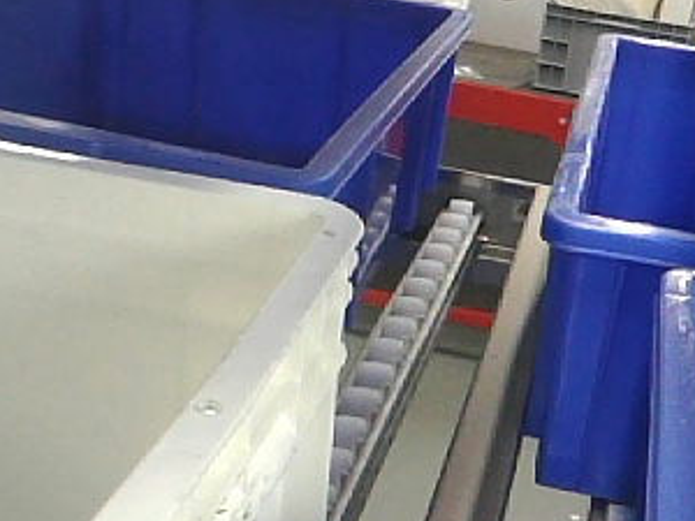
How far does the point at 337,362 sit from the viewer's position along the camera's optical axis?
1.326 ft

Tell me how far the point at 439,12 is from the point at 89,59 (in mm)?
318

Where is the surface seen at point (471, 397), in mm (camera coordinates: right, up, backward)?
(75, -83, -692)

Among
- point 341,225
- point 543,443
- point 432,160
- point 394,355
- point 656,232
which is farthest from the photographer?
point 432,160

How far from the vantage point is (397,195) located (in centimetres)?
101.0

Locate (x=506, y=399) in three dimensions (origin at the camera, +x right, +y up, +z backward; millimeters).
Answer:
(95, -84, -686)

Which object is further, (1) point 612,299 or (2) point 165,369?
(1) point 612,299

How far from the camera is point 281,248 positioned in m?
0.413

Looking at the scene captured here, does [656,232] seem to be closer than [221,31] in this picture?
Yes

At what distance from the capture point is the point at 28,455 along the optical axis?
0.465 metres

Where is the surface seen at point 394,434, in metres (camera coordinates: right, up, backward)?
(0.031, -0.116, -0.761)

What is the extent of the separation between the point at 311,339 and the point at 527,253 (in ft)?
1.886

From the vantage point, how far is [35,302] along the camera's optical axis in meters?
0.442

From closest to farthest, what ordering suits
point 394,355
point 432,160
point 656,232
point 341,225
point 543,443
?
point 341,225, point 656,232, point 543,443, point 394,355, point 432,160

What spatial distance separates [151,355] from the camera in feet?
1.435

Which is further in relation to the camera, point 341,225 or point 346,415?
point 346,415

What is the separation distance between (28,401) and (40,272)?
5.4 cm

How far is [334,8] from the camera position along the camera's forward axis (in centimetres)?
102.9

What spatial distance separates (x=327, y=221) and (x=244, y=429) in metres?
0.120

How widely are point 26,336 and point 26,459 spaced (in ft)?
0.173

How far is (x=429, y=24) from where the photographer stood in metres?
1.010

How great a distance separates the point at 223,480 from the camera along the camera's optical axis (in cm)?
29.1

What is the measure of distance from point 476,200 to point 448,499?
0.530 metres
